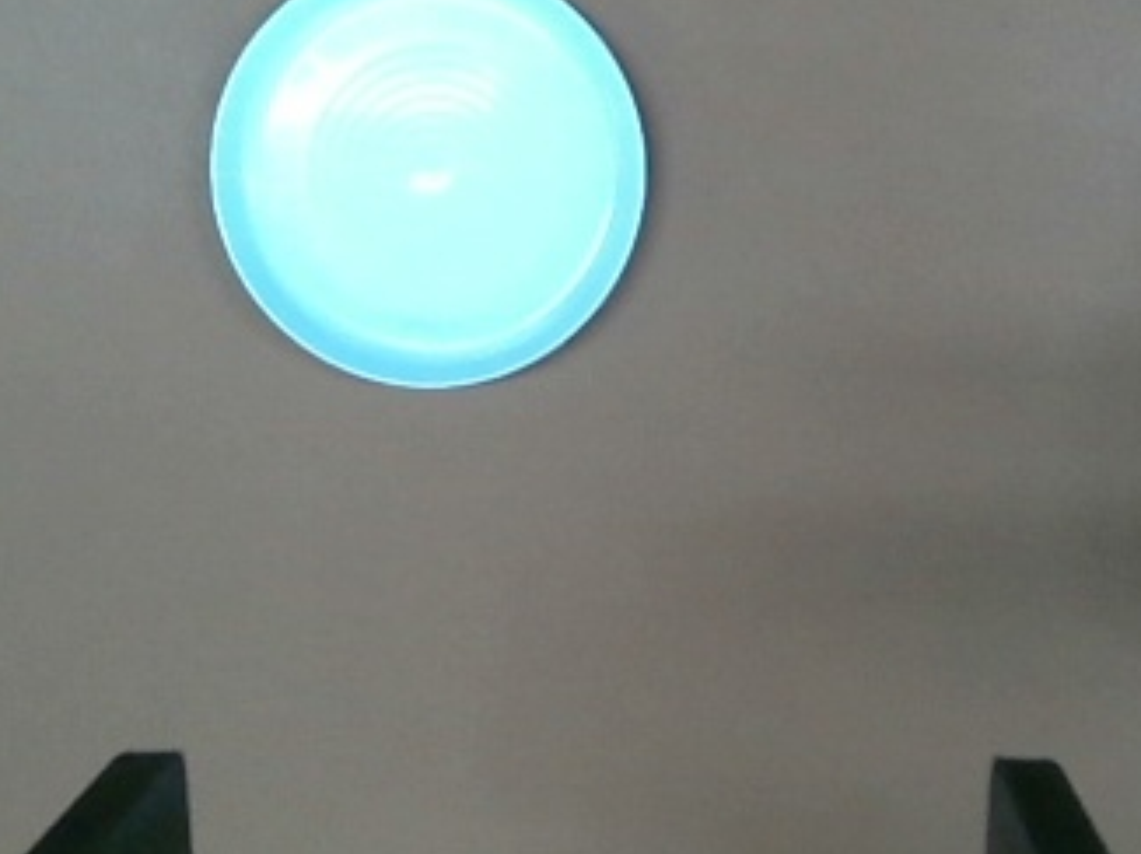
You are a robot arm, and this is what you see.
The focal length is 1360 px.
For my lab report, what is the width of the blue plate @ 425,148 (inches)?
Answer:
7.3 inches
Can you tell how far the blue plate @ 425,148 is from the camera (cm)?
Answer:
58.8 centimetres
